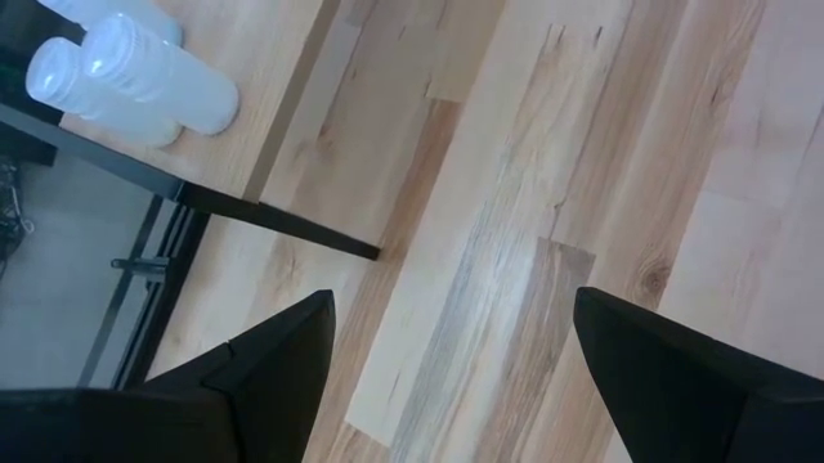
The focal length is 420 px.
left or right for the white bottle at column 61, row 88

left

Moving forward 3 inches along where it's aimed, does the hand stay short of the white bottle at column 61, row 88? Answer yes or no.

yes

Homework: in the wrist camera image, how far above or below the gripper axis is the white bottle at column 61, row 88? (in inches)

up by 2.1

